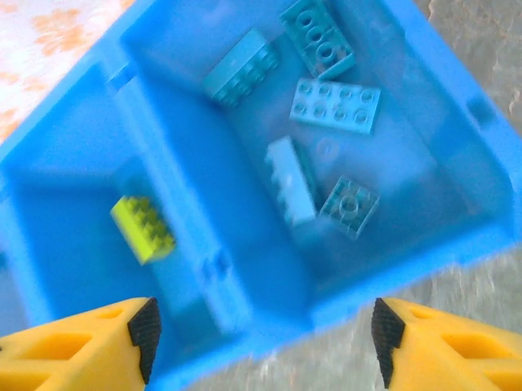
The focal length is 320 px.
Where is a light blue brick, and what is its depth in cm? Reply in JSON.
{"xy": [325, 50], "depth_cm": 24.7}
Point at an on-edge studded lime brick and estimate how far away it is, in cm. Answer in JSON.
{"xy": [145, 232], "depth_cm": 29.7}
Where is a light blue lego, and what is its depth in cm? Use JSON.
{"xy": [323, 103], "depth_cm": 24.6}
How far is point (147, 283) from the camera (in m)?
0.314
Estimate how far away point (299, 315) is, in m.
0.205
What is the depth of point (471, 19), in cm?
22.7
